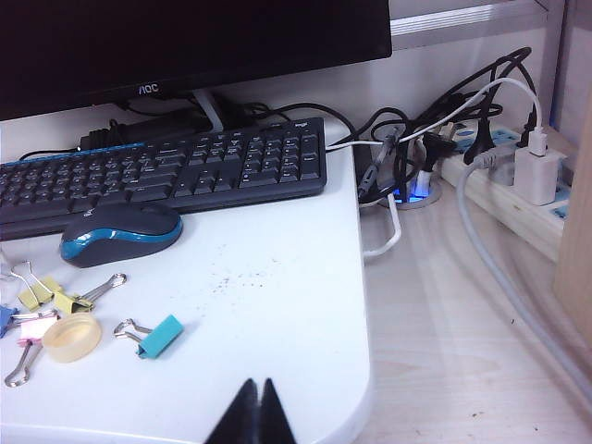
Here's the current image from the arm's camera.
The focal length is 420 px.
The depth gap between the spot at <141, 225> and the farther spot at <398, 82> is 21.6 centimetres.
The distance from the camera to the spot at <413, 58> is 54.1 centimetres.
The real-world distance between the spot at <471, 427> and the spot at <398, 82> is approximately 43.8 centimetres.
The distance from the camera to the spot at <471, 427> is 24.1 centimetres.
Of the spot at <305, 216> and the spot at <86, 326>, the one nearer the lens is the spot at <86, 326>.
The picture puts the spot at <3, 296> at a depth of 33.3 centimetres.
The real-world distance between the spot at <141, 225> and the spot at <3, 296> is approximately 12.0 centimetres.
